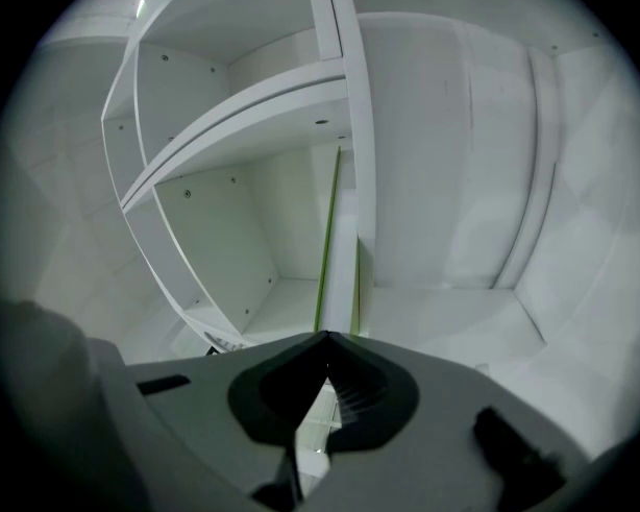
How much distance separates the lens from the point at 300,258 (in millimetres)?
490

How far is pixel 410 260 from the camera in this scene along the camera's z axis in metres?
0.395

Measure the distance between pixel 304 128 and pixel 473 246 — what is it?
0.474 meters

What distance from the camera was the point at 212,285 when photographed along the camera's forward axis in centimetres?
30.7

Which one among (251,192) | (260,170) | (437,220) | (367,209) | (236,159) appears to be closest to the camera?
(367,209)

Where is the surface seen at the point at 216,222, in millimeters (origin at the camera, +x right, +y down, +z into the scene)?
(-231, -73, 313)

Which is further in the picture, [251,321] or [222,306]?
[251,321]

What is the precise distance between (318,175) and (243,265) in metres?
0.298

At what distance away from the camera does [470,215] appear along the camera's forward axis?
0.924ft

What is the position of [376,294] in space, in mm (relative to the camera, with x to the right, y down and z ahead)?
(164, 112, 432)

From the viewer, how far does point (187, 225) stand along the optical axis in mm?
248

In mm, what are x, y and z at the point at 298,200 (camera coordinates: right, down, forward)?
(-55, -141, 389)

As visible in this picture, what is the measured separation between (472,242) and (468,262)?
0.064 m

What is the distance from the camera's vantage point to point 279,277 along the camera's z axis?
563mm

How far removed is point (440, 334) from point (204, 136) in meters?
0.526

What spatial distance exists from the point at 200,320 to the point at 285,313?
30.9cm

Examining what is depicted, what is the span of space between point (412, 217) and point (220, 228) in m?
0.449

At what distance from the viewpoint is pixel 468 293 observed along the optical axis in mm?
348

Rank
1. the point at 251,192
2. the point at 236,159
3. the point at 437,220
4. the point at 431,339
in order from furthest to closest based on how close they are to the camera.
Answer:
the point at 251,192, the point at 437,220, the point at 431,339, the point at 236,159

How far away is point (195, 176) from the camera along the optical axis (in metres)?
0.248

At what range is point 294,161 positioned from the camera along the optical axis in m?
0.335

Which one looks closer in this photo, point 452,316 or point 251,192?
point 452,316

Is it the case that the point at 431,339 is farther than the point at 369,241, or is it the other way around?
the point at 431,339
